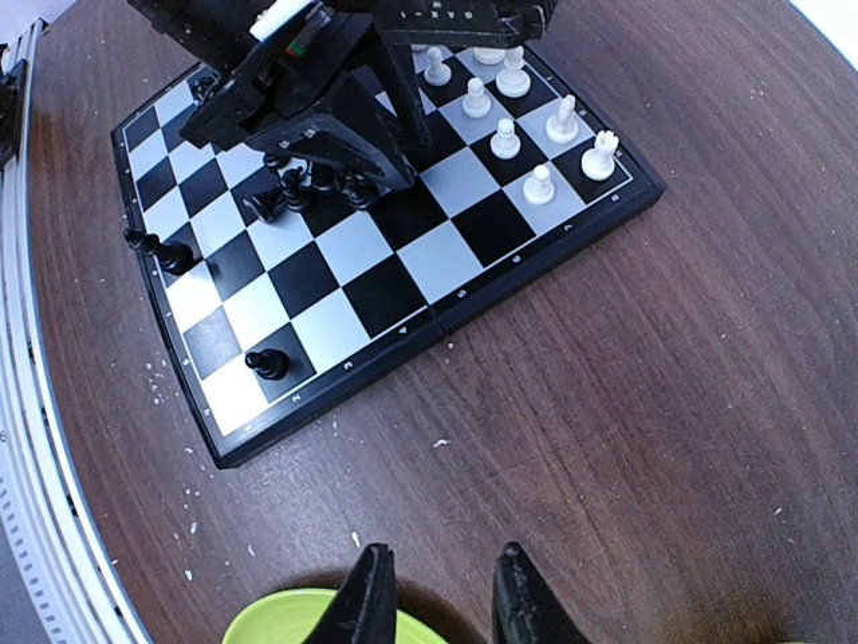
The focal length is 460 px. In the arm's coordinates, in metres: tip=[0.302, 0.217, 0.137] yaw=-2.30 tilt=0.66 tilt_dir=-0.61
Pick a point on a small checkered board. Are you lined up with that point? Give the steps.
Small checkered board: at (338, 287)
Where the gripper would land if lowered vertically: (467, 490)
Error right in the picture ≈ -0.061 m
Error up in the picture ≈ 0.101 m
Picture right, in the arm's axes = (cos(yaw), sin(yaw)) = (cos(-2.30), sin(-2.30)) = (-0.666, -0.746)
Picture up, in the arm's axes = (-sin(yaw), cos(yaw)) = (0.746, -0.666)
Move = error right × picture right + error up × picture up = -0.061 × (-0.666, -0.746) + 0.101 × (0.746, -0.666) = (0.116, -0.022) m
Target = tip + move = (0.302, 0.217) + (0.116, -0.022) = (0.418, 0.195) m
Distance to move = √(0.116² + (-0.022)²) = 0.118 m
Lined up (within 0.02 m)? 0.118 ≥ 0.02, so no
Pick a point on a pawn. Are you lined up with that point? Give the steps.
Pawn: at (597, 161)
Where the gripper would land if lowered vertically: (467, 490)
Error right in the picture ≈ 0.073 m
Error up in the picture ≈ 0.159 m
Picture right, in the arm's axes = (cos(yaw), sin(yaw)) = (cos(-2.30), sin(-2.30)) = (-0.666, -0.746)
Picture up, in the arm's axes = (-sin(yaw), cos(yaw)) = (0.746, -0.666)
Move = error right × picture right + error up × picture up = 0.073 × (-0.666, -0.746) + 0.159 × (0.746, -0.666) = (0.070, -0.160) m
Target = tip + move = (0.302, 0.217) + (0.070, -0.160) = (0.372, 0.057) m
Distance to move = √(0.070² + (-0.160)²) = 0.175 m
Lined up (within 0.02 m)? 0.175 ≥ 0.02, so no
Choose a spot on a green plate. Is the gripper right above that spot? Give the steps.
Green plate: at (282, 617)
Where the gripper would land if lowered vertically: (467, 490)
Error right in the picture ≈ -0.100 m
Error up in the picture ≈ -0.076 m
Picture right, in the arm's axes = (cos(yaw), sin(yaw)) = (cos(-2.30), sin(-2.30)) = (-0.666, -0.746)
Picture up, in the arm's axes = (-sin(yaw), cos(yaw)) = (0.746, -0.666)
Move = error right × picture right + error up × picture up = -0.100 × (-0.666, -0.746) + (-0.076) × (0.746, -0.666) = (0.010, 0.125) m
Target = tip + move = (0.302, 0.217) + (0.010, 0.125) = (0.312, 0.342) m
Distance to move = √(0.010² + 0.125²) = 0.125 m
Lined up (within 0.02 m)? 0.125 ≥ 0.02, so no
